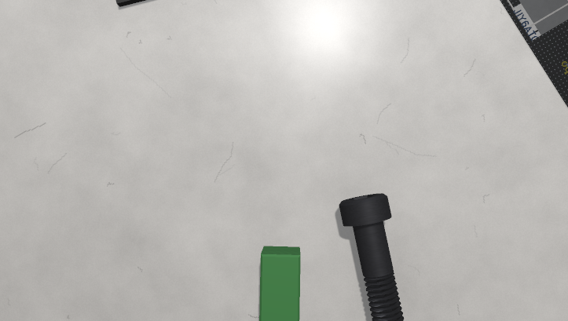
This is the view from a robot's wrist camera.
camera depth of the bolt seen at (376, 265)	263 millimeters
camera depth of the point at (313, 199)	290 millimeters
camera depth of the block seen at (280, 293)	258 millimeters
